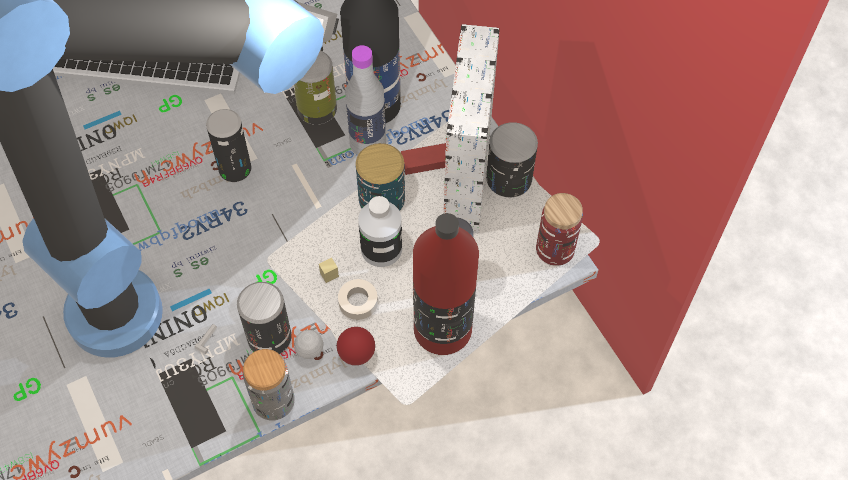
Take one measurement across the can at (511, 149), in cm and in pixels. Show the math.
Physical size ≈ 11.9 cm
Edge pixels: (505, 196), (516, 123)
Apparent size = sqrt((516 - 505)^2 + (196 - 123)^2) = 74 px
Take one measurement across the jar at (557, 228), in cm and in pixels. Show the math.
Physical size ≈ 5.7 cm
Edge pixels: (540, 224), (578, 233)
Apparent size = sqrt((578 - 540)^2 + (233 - 224)^2) = 39 px
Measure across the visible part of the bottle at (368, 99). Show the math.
Physical size ≈ 5.7 cm
Edge pixels: (346, 101), (383, 98)
Apparent size = sqrt((383 - 346)^2 + (101 - 98)^2) = 37 px
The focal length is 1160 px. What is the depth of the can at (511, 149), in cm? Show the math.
Depth = focal length * physical size / apparent size = 1160 * 11.9 / 74 = 186.5 cm
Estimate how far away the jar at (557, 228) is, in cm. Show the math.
Depth = focal length * physical size / apparent size = 1160 * 5.7 / 39 = 169.5 cm
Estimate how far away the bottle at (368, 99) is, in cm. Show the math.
Depth = focal length * physical size / apparent size = 1160 * 5.7 / 37 = 178.7 cm
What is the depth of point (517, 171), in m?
1.782
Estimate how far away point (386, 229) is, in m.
1.707
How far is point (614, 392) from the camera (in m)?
2.504
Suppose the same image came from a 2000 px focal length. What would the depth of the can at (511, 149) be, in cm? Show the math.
Depth = focal length * physical size / apparent size = 2000 * 11.9 / 74 = 321.6 cm
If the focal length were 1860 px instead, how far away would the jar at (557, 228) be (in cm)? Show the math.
Depth = focal length * physical size / apparent size = 1860 * 5.7 / 39 = 271.8 cm
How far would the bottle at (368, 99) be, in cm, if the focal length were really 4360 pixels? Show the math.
Depth = focal length * physical size / apparent size = 4360 * 5.7 / 37 = 671.7 cm
